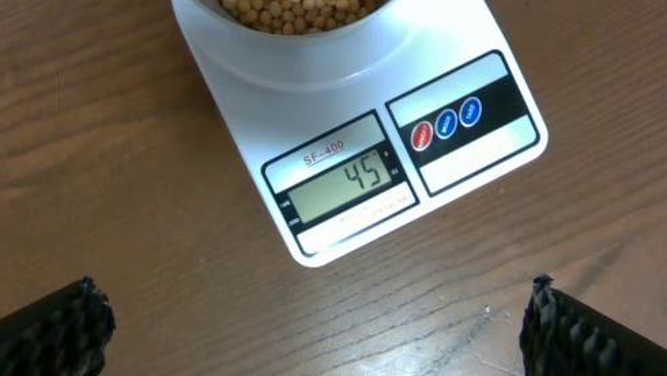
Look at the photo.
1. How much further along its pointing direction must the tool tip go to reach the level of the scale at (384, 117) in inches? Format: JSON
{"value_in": 5.8}
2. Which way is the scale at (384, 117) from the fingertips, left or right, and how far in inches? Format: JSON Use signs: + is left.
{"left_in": -1.3}
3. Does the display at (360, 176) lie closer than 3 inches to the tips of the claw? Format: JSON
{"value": false}
